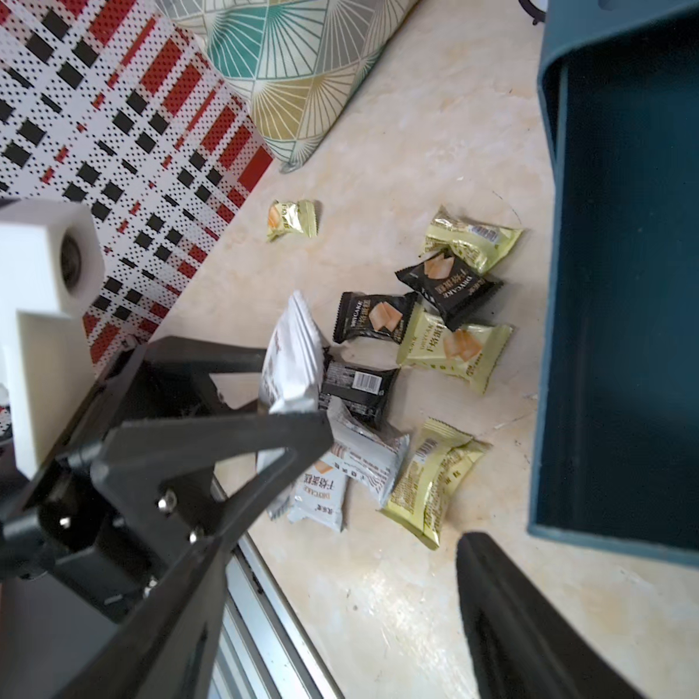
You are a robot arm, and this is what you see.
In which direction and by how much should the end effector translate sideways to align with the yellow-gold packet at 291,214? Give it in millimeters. Probably 58 millimeters left.
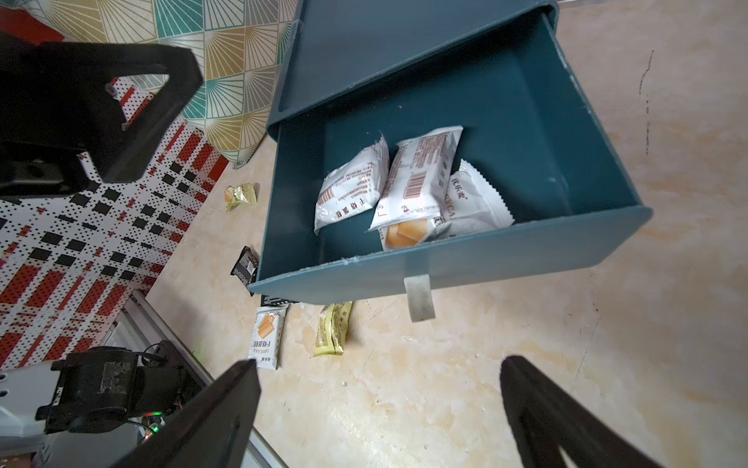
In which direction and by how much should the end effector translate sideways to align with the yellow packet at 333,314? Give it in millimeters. Probably 56 millimeters left.
